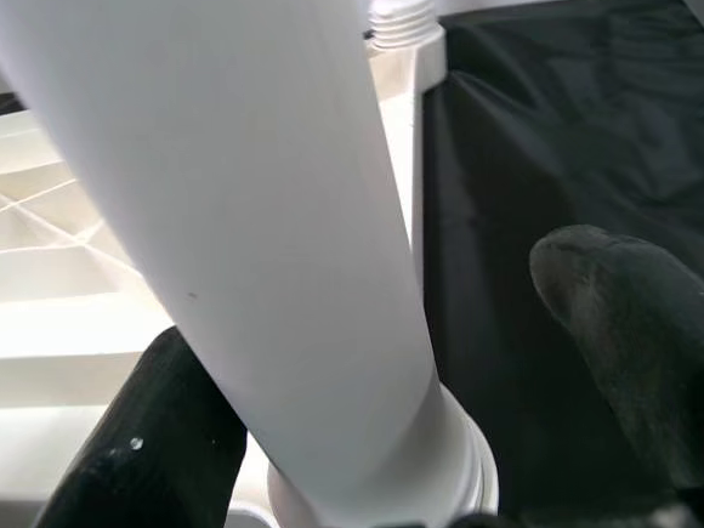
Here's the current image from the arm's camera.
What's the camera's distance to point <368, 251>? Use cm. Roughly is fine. Roughly 7 cm
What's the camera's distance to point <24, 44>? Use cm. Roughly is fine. Roughly 5 cm
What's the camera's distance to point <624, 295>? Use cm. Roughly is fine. Roughly 7 cm
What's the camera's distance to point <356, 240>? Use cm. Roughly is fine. Roughly 6 cm
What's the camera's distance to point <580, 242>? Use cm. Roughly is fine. Roughly 9 cm
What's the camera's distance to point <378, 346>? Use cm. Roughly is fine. Roughly 7 cm
